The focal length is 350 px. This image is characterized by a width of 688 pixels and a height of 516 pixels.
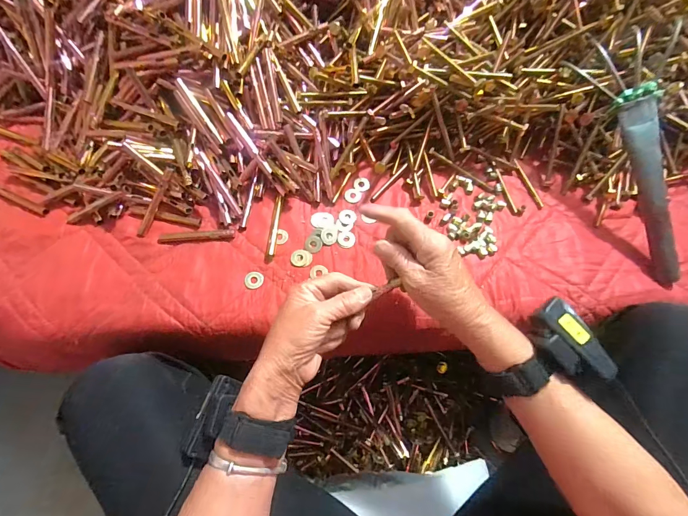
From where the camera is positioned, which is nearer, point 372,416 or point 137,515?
point 137,515

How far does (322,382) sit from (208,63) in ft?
1.697

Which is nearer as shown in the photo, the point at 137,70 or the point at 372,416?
the point at 137,70

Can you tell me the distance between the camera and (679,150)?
1.658ft

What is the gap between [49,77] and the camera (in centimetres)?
45.6

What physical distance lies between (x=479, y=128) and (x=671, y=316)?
0.313 meters

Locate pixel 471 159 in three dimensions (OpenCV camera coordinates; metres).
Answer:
(0.182, -0.140, 0.496)

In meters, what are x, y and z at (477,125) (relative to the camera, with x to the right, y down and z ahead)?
(0.186, -0.184, 0.486)

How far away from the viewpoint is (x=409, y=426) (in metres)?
0.590

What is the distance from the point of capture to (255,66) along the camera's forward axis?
440 millimetres

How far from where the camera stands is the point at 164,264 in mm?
412

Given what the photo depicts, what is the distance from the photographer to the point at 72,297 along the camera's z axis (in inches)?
15.39

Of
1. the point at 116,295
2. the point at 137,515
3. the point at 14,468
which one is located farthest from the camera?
the point at 14,468

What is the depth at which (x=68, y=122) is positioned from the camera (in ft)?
1.500

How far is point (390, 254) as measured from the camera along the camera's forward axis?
0.325 metres

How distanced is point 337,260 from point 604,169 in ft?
1.279

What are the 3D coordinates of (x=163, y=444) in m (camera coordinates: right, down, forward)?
(-0.174, 0.180, 0.335)

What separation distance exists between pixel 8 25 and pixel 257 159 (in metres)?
0.377

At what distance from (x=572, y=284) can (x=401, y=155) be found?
10.70 inches

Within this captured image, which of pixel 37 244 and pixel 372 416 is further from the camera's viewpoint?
pixel 372 416

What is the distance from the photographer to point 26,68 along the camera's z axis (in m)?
0.447

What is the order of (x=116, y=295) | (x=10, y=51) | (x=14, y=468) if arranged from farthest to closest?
(x=14, y=468) → (x=10, y=51) → (x=116, y=295)

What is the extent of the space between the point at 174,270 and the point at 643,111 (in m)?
0.567
